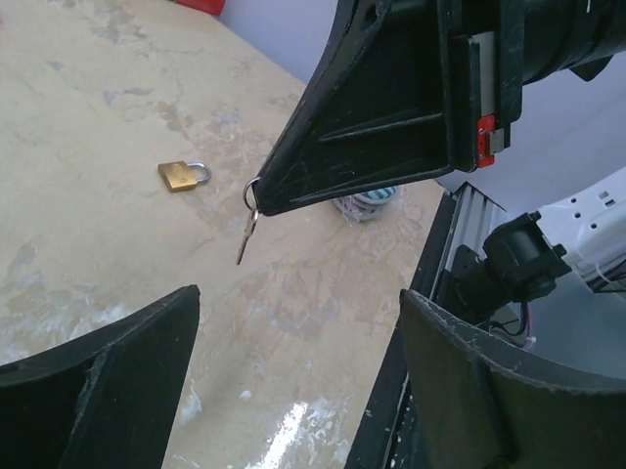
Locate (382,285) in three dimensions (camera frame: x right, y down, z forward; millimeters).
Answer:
(82, 62, 490)

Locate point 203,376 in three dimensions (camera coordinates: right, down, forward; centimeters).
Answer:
(-9.9, 12.0, 32.7)

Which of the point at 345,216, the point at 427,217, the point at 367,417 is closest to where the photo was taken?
the point at 367,417

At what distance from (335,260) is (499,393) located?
0.406m

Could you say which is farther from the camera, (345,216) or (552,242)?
(345,216)

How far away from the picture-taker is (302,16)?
0.687 meters

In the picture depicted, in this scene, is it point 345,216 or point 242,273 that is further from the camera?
point 345,216

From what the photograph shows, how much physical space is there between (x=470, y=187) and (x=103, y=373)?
75.9 centimetres

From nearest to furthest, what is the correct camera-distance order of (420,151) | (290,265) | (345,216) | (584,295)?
(420,151)
(290,265)
(345,216)
(584,295)

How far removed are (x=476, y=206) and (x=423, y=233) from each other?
0.611 ft

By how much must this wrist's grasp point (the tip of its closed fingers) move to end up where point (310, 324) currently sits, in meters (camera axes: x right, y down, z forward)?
(-0.001, 0.069, 0.258)

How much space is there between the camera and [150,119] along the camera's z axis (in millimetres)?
480

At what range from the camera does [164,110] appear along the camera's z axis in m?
0.500

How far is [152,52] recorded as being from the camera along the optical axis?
0.562 meters

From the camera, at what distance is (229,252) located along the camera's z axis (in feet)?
1.360

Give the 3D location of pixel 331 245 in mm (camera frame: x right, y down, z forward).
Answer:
(15, 10, 490)

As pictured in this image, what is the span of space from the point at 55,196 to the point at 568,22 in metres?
0.415

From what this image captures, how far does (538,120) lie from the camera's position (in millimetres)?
637

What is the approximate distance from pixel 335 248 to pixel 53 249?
0.299m

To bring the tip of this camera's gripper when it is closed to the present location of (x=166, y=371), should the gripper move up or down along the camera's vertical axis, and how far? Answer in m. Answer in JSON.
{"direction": "down", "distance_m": 0.018}

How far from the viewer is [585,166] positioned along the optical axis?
0.647 metres

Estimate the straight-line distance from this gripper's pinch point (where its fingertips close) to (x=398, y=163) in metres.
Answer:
0.071

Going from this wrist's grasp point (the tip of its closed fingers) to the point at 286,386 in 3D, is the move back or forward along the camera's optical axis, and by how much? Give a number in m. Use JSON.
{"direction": "forward", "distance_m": 0.207}

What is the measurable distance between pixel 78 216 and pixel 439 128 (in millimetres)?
350

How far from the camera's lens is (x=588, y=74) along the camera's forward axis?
8.07 inches

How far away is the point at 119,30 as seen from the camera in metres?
0.558

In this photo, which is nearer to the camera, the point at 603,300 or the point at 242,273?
the point at 242,273
